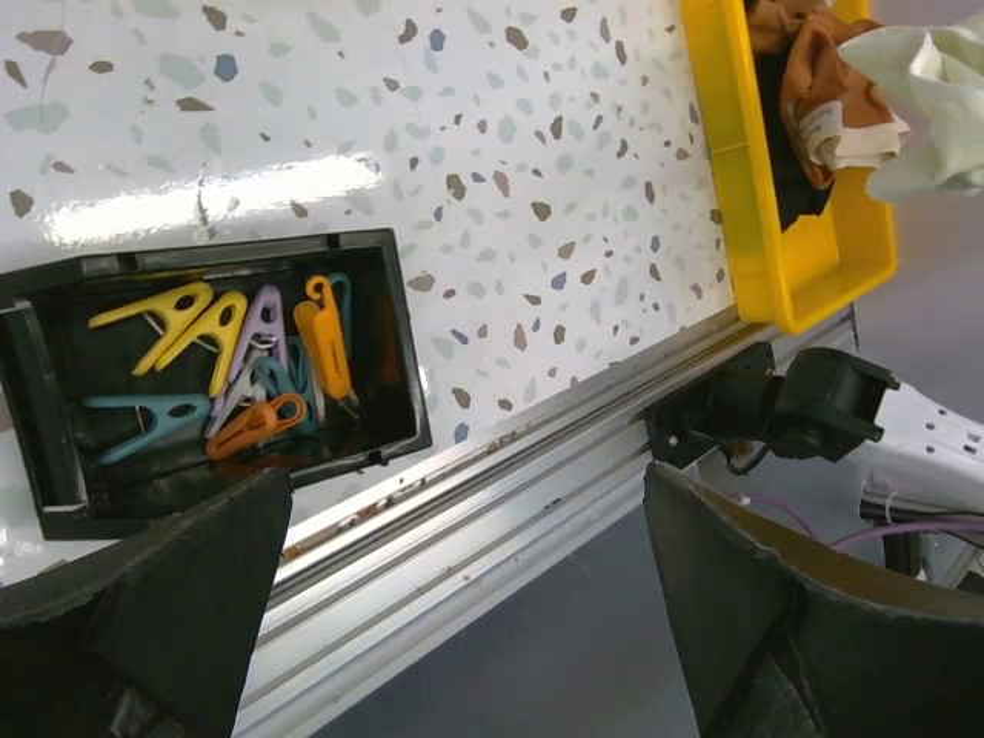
> If the gripper was sweeping leftward in the camera view to line up with the teal clip seen at x=299, y=362 and stopped now, which describes its error, overshot or stopped short?
stopped short
> If this photo were placed immediately to the left of another photo, would the orange clip seen at x=257, y=423 be closer to the join than to this photo's outer edge?
no
